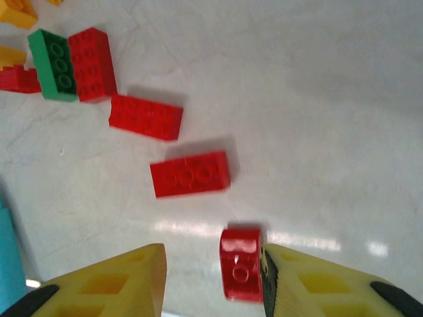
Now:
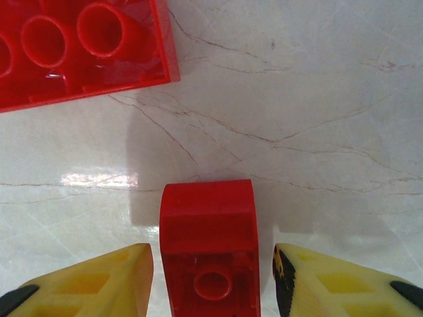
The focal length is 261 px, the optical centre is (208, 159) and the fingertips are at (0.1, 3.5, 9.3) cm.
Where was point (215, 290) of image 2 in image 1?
[241, 276]
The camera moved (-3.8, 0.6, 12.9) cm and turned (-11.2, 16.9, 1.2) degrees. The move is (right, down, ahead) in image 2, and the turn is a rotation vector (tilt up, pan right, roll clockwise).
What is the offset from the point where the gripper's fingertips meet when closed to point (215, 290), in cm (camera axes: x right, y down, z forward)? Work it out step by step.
Same point in image 1: (241, 276)
Lens distortion: small
Without the rotation = (241, 276) rotated by (11.2, -16.9, -1.2) degrees = (165, 219)
Disparity in y = 219 − 290 = -71 px
Pixels from centre = 219 − 159 = 60 px
Depth = (focal length × move down − pixels from centre × move ahead) ÷ disparity = (261 × 0.6 − 60 × 12.9) ÷ (-71) = (156.6 − 774) ÷ (-71) = -617.4 ÷ (-71) = 8.7 cm
Right of the camera = (x − centre x) × depth ÷ focal length = (215 − 208) × 8.7 ÷ 261 = 0.2 cm
Down from the camera = (y − centre y) × depth ÷ focal length = (290 − 159) × 8.7 ÷ 261 = 4.4 cm
Offset = (right, down, depth) − fingertips = (0.2, 4.4, 8.7) − (0.1, 3.5, 9.3) = (0.1, 0.9, -0.6) cm
Between the fingers? yes
